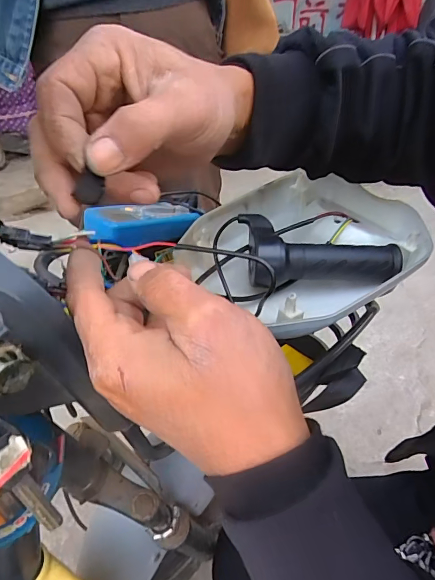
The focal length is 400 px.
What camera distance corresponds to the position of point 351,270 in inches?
14.01

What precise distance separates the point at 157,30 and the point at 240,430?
67.6 centimetres

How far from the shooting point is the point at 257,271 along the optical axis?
35.5 centimetres

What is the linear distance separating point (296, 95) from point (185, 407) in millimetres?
228

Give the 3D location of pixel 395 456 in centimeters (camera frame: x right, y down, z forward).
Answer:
(26.1, 24.4, 58.4)

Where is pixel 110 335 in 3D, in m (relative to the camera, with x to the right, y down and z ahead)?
(-0.046, 0.020, 0.173)

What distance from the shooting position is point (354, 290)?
0.372 metres

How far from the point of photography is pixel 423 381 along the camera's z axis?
3.580ft

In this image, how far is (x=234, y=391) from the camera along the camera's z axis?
15.7cm

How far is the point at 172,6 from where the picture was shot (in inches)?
24.42

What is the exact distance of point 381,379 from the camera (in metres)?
1.094

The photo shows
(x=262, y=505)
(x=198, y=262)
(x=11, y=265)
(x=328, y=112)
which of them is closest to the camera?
(x=262, y=505)

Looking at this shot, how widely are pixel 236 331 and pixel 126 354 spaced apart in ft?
0.153

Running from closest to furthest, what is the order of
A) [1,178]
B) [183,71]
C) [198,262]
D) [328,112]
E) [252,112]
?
[183,71]
[252,112]
[328,112]
[198,262]
[1,178]

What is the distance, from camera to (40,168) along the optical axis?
0.196 m

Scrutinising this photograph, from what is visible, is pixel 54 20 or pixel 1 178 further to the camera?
pixel 1 178

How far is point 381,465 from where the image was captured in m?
0.887

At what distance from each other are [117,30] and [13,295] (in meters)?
0.146

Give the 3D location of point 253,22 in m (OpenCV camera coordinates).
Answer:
(0.063, -0.471, 0.700)

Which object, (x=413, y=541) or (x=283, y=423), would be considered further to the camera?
(x=413, y=541)

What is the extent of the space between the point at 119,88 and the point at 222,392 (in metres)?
0.167

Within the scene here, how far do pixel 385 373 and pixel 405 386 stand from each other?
60mm
